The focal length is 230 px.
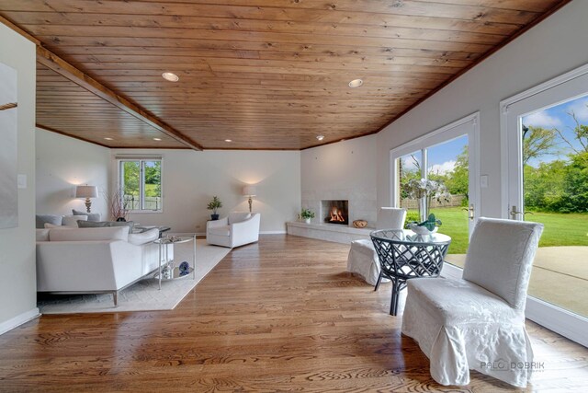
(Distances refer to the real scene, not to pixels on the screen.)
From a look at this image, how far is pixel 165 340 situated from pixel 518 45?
3976mm

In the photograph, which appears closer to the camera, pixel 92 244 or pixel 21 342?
pixel 21 342

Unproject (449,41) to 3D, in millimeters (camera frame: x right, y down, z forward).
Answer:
(1503, -1490, 2229)

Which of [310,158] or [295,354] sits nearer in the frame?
[295,354]

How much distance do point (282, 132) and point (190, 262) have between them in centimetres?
324

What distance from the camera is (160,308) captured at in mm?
2275

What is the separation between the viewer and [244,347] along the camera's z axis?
1.71m

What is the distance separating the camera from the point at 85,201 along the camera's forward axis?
557 centimetres

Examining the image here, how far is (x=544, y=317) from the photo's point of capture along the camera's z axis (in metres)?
1.93

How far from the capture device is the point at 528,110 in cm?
206

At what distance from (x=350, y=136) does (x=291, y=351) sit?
4.89 meters

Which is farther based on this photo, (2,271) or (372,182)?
(372,182)

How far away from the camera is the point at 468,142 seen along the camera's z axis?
8.99 feet

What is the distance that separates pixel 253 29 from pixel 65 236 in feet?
9.10

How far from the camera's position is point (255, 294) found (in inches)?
104

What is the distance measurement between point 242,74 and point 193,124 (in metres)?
2.29

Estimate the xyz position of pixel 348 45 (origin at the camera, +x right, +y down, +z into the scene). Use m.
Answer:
(0.54, -1.49, 2.28)

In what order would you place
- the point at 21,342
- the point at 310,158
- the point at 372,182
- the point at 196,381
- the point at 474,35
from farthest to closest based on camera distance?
the point at 310,158 → the point at 372,182 → the point at 474,35 → the point at 21,342 → the point at 196,381

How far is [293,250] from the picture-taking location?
472cm

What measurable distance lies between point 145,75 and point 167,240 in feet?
6.62

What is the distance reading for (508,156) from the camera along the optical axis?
2252 millimetres

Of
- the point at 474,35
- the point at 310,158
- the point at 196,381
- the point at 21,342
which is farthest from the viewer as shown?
the point at 310,158

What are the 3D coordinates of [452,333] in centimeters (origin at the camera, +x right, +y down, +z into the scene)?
(93, 80, 135)
